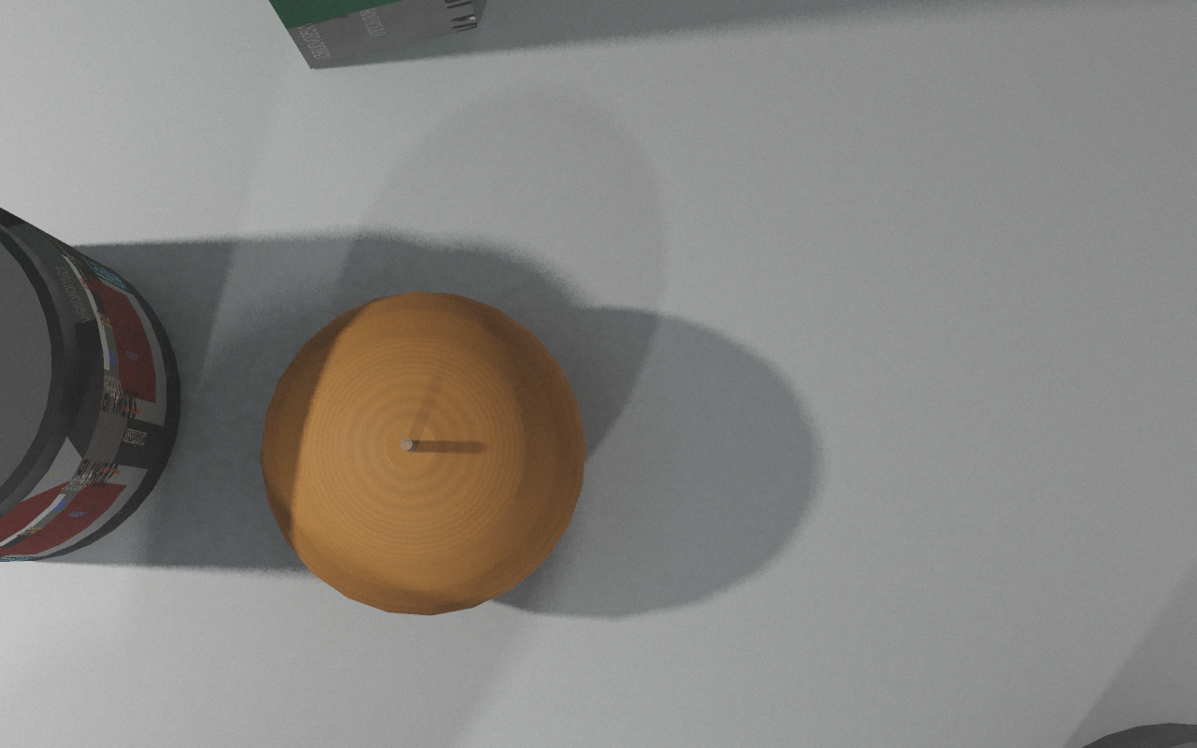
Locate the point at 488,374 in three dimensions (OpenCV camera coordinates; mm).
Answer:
(-23, 0, 420)

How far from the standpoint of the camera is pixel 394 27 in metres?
0.469

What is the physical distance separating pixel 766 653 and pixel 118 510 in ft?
0.506

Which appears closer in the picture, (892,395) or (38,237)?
(38,237)

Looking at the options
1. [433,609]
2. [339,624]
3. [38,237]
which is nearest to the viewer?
[38,237]

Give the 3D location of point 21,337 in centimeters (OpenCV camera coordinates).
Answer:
(-11.0, -0.7, 38.1)

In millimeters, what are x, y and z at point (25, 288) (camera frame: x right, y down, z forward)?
(-109, -16, 382)

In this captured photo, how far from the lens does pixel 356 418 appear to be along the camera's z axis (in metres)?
0.416

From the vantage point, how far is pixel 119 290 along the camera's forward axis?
44.4 cm

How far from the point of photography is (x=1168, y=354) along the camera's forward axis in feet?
1.579

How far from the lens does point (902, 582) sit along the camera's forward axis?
0.477 metres

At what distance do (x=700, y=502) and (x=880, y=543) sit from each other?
0.044 meters

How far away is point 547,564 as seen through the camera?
0.477 m

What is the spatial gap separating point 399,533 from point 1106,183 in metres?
0.195

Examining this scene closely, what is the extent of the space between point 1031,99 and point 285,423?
197 mm

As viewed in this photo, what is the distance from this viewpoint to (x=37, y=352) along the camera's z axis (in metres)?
0.381

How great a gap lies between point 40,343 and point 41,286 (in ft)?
0.037

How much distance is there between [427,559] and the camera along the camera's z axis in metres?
0.418

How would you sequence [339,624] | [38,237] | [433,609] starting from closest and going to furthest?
[38,237] → [433,609] → [339,624]

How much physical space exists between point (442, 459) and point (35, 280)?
0.292ft

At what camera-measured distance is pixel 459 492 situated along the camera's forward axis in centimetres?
41.4
